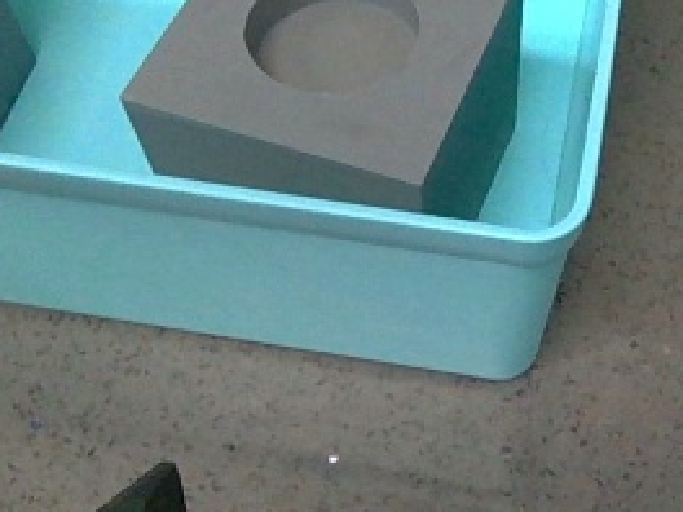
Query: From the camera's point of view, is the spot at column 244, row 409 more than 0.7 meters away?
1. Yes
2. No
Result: 2
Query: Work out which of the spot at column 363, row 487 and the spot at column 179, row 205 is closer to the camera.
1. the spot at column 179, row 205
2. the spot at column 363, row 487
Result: 1
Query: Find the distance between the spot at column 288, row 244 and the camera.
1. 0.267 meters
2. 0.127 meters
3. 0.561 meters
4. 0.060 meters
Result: 1
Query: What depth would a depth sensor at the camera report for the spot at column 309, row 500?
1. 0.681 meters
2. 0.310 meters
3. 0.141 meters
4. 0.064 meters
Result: 2
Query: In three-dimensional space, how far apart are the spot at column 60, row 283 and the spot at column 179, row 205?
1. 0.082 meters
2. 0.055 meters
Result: 1
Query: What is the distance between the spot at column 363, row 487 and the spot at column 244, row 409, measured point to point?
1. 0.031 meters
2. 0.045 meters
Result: 2
